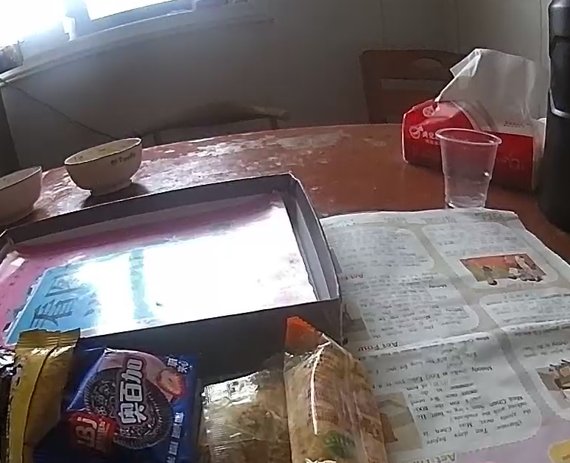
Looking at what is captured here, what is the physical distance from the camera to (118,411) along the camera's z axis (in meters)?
0.16

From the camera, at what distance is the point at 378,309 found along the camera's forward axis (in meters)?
0.29

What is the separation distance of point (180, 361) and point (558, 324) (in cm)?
23.3

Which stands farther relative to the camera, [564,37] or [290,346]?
[564,37]

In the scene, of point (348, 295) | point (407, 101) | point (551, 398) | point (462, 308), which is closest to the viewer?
point (551, 398)

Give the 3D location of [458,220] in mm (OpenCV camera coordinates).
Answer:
(163, -17, 410)

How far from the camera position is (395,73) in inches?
48.71

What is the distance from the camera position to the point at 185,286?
316 mm

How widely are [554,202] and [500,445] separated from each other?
30.7cm

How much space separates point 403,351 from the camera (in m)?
0.24

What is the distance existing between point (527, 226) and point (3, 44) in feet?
4.50

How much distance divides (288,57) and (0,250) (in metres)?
1.18

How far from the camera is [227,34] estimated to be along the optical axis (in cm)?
134.7

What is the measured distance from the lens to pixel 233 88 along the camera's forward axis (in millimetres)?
1408

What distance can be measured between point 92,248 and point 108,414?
27.4cm

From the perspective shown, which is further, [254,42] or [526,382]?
[254,42]

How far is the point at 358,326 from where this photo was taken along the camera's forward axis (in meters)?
0.27

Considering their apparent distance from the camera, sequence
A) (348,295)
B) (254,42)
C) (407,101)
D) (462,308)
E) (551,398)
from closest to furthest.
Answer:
(551,398) → (462,308) → (348,295) → (407,101) → (254,42)

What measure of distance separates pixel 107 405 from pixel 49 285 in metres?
0.23

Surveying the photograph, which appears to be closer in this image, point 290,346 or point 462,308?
point 290,346

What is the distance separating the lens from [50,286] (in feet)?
1.13

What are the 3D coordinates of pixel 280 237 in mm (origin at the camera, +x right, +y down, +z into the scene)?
(-4, 5, 367)

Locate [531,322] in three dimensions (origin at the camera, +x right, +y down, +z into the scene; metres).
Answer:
(0.159, 0.050, 0.256)
